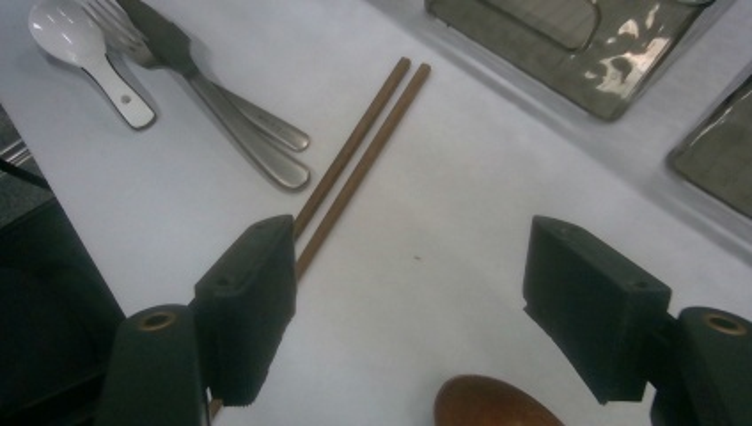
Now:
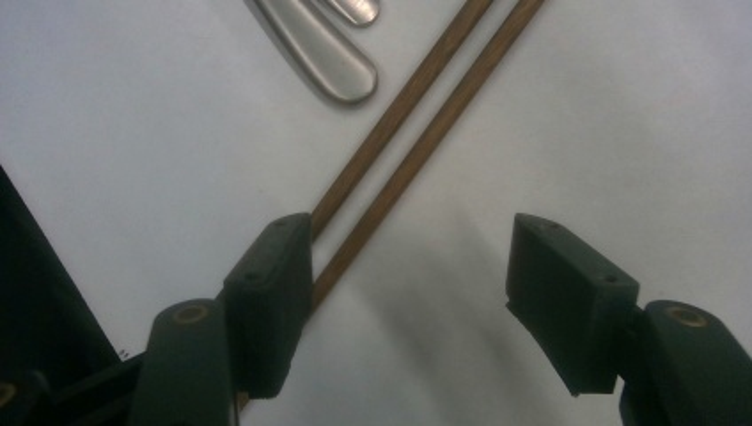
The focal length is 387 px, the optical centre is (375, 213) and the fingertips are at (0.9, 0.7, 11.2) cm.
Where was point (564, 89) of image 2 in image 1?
[417, 164]
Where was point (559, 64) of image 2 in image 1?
[412, 152]
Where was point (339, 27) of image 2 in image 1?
[285, 151]
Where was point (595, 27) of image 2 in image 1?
[429, 132]
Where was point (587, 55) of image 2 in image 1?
[427, 146]
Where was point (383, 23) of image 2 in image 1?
[311, 147]
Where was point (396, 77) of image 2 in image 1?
[321, 172]
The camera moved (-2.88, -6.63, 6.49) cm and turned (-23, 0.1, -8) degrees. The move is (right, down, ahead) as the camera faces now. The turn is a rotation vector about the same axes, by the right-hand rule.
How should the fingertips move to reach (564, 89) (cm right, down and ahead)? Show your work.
Match in image 1: (417, 164)
Lens distortion: small
Without the rotation = (417, 164) rotated by (23, -0.1, 8) degrees = (442, -4)
Parallax in x = 442 - 564 = -122 px
Pixels from centre = 442 - 375 = 67 px
Depth = (focal length * move right - pixels from centre * move ahead) / parallax = (387 * (-2.88) - 67 * 6.49) / (-122) = (-1114.56 - 434.83) / (-122) = -1549.39 / (-122) = 12.7 cm
Right of the camera = (x - centre x) * depth / focal length = (564 - 375) * 12.7 / 387 = 6.2 cm
Down from the camera = (y - centre y) * depth / focal length = (89 - 213) * 12.7 / 387 = -4.1 cm
From the fingertips = (right, down, depth) - fingertips = (6.2, -4.1, 12.7) - (0.9, 0.7, 11.2) = (5.3, -4.8, 1.5) cm
Is that point where the fingertips would close? no
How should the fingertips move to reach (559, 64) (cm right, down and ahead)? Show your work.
Match in image 1: (412, 152)
Lens distortion: small
Without the rotation = (412, 152) rotated by (23, -0.1, 8) degrees = (439, -21)
Parallax in x = 439 - 559 = -120 px
Pixels from centre = 439 - 375 = 64 px
Depth = (focal length * move right - pixels from centre * move ahead) / parallax = (387 * (-2.88) - 64 * 6.49) / (-120) = (-1114.56 - 415.36) / (-120) = -1529.92 / (-120) = 12.7 cm
Right of the camera = (x - centre x) * depth / focal length = (559 - 375) * 12.7 / 387 = 6.0 cm
Down from the camera = (y - centre y) * depth / focal length = (64 - 213) * 12.7 / 387 = -4.9 cm
From the fingertips = (right, down, depth) - fingertips = (6.0, -4.9, 12.7) - (0.9, 0.7, 11.2) = (5.1, -5.6, 1.5) cm
Is that point where the fingertips would close? no
